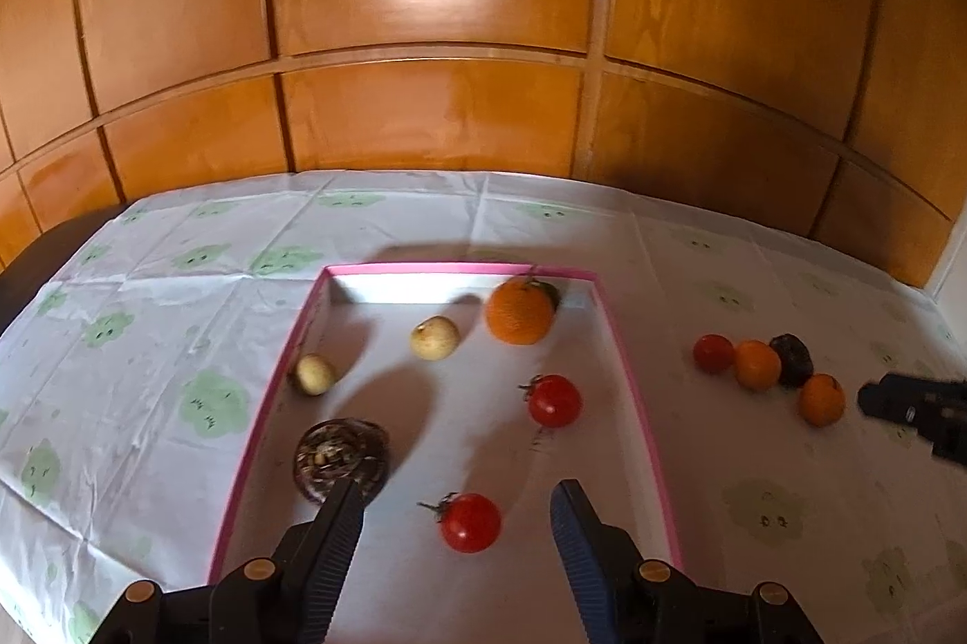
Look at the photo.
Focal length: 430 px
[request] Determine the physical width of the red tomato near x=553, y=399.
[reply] roughly 3 cm
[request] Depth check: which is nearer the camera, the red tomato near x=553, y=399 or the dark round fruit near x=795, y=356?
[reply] the red tomato
